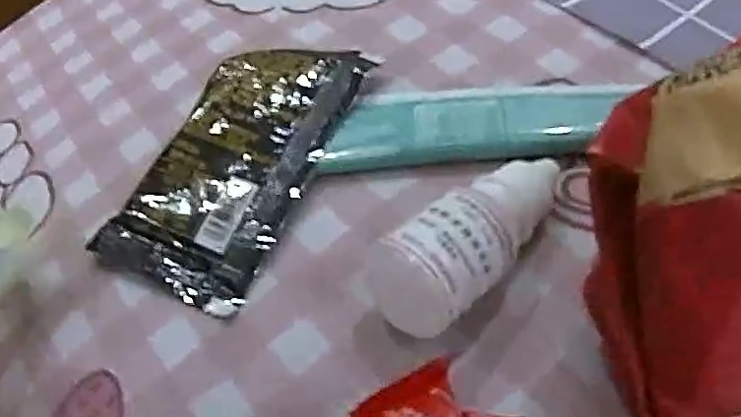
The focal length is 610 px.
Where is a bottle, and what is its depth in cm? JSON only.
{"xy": [432, 269], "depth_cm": 12.6}
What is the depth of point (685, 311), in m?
0.098
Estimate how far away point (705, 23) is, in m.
0.194
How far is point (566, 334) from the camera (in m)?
0.140
